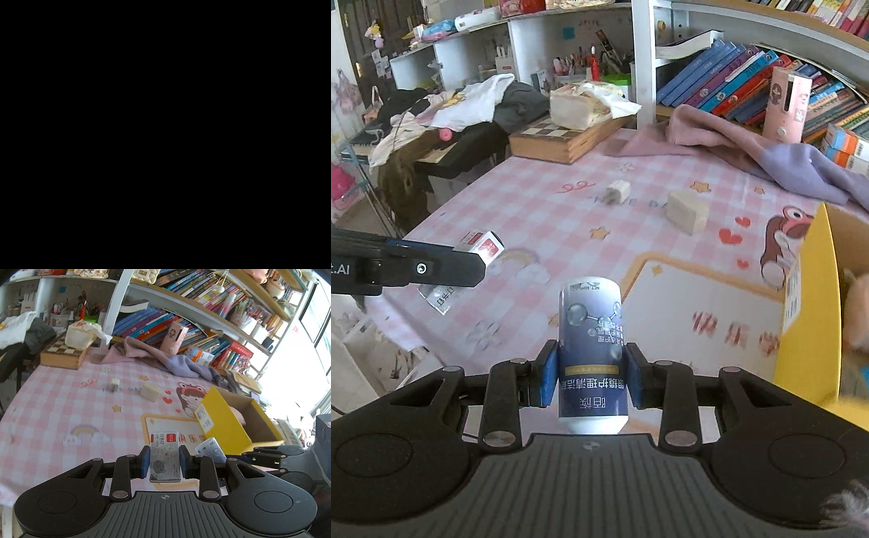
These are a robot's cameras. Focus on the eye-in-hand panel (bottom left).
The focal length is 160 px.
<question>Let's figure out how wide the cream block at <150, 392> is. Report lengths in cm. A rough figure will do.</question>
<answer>around 6 cm</answer>
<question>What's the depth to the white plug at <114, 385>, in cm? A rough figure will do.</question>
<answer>around 41 cm</answer>
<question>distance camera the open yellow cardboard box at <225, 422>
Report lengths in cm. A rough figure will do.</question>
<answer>around 38 cm</answer>
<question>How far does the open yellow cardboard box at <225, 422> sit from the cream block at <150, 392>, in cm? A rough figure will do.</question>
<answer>around 23 cm</answer>
